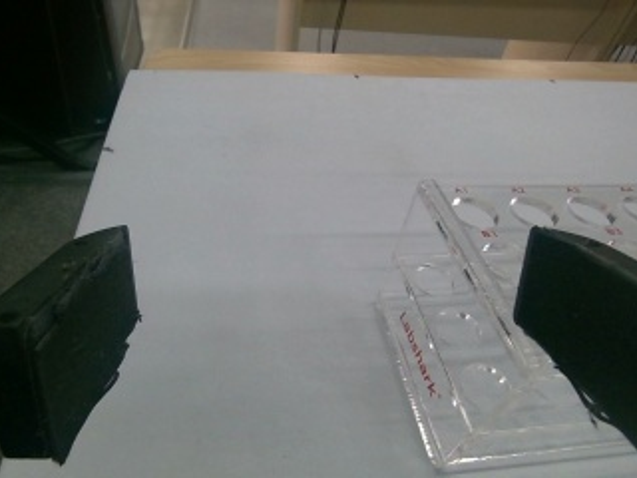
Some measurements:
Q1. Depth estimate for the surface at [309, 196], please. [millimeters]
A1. 267 millimeters.

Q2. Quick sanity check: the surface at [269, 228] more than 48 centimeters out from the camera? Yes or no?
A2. No.

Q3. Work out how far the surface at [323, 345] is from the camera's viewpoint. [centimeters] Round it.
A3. 19 centimeters.

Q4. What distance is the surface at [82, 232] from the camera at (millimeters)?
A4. 220 millimeters.

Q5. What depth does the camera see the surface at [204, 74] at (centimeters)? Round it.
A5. 37 centimeters.

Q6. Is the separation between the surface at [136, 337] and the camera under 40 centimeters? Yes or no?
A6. Yes.

